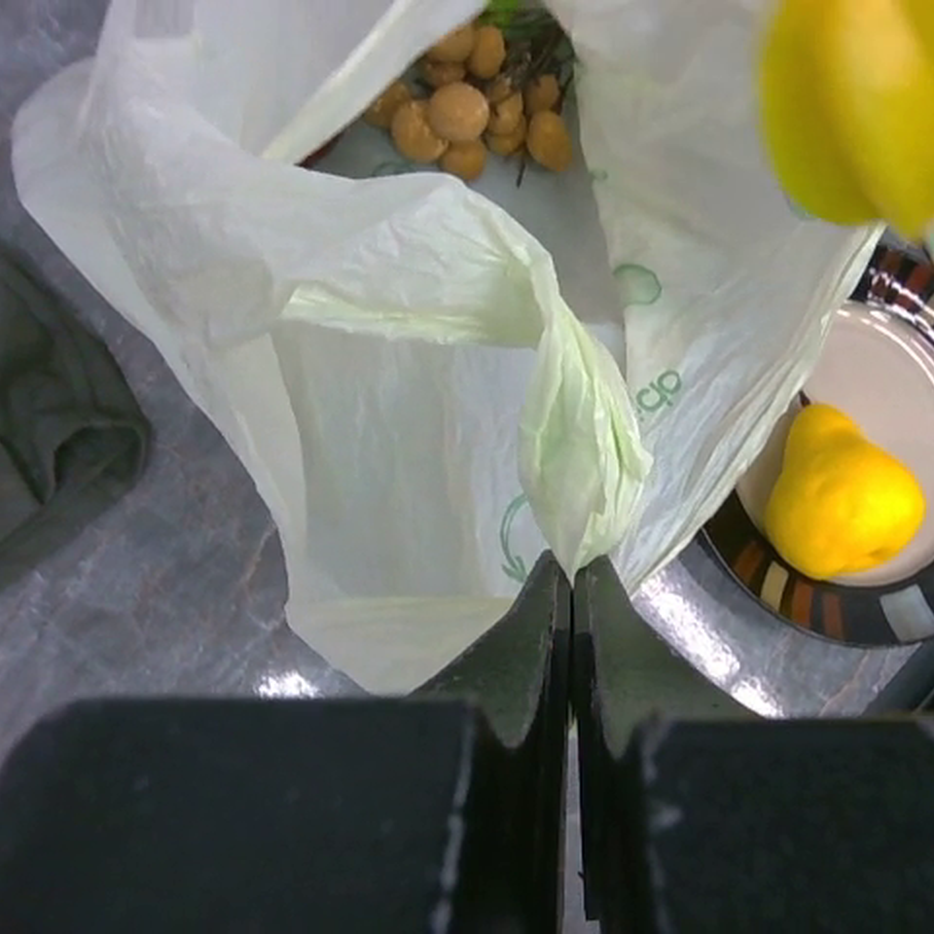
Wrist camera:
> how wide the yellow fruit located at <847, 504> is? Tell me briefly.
The real-world width of the yellow fruit located at <847, 504> is close to 6.8 centimeters.
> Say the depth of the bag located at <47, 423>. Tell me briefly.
From the lens, the bag located at <47, 423> is about 31.2 centimeters away.
